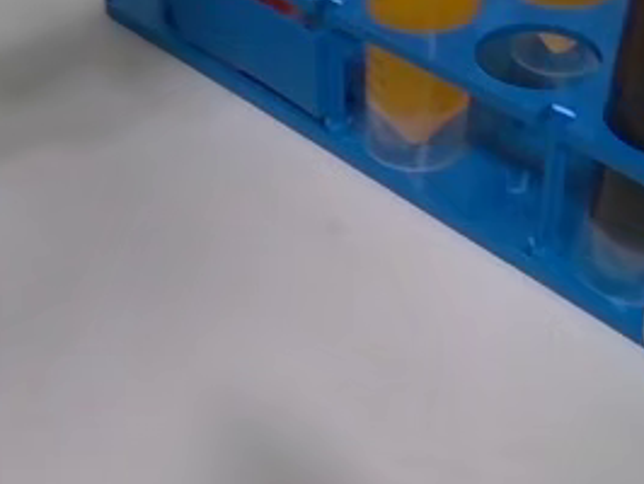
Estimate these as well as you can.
<question>Are the camera and the point at column 219, row 214 separated by more than 20 cm?</question>
<answer>Yep</answer>
<question>How far back from the lens is the point at column 207, row 44 (cm)?</question>
<answer>Approximately 31.0 cm</answer>
<question>The point at column 516, row 105 vs the point at column 422, row 185, which is nearer the lens?</question>
<answer>The point at column 516, row 105</answer>
<question>Where along the depth axis is the point at column 366, row 76, counting from the camera (cm)?</question>
<answer>Approximately 28.1 cm</answer>
<question>Depth-wise, the point at column 456, row 458 or the point at column 13, row 211: which comes first?</question>
<answer>The point at column 456, row 458</answer>
<question>how far away is the point at column 456, row 458 from the point at column 422, row 185
Answer in cm.</question>
<answer>Approximately 8.8 cm</answer>
<question>Give the 3D distance separating the point at column 13, row 211 and the point at column 366, row 76. Answer in cm.</question>
<answer>Approximately 10.8 cm</answer>
